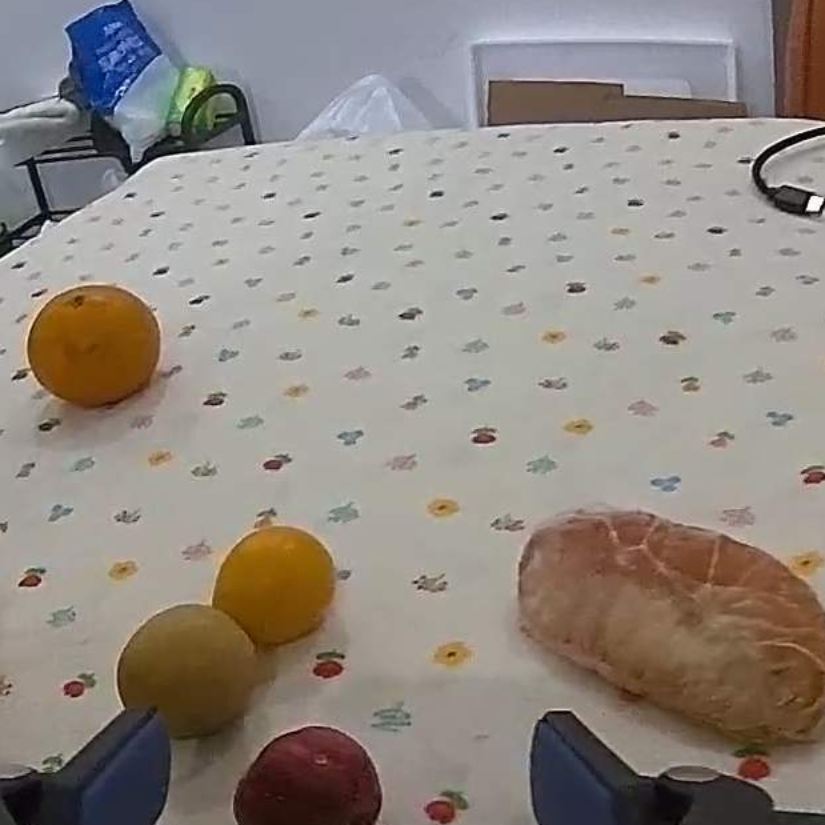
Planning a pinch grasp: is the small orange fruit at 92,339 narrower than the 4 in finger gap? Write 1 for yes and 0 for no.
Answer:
1
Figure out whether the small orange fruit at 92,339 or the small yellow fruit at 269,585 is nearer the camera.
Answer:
the small yellow fruit
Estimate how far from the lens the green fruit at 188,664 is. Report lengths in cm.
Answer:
18.5 cm
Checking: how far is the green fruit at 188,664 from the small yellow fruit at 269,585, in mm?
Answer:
28 mm
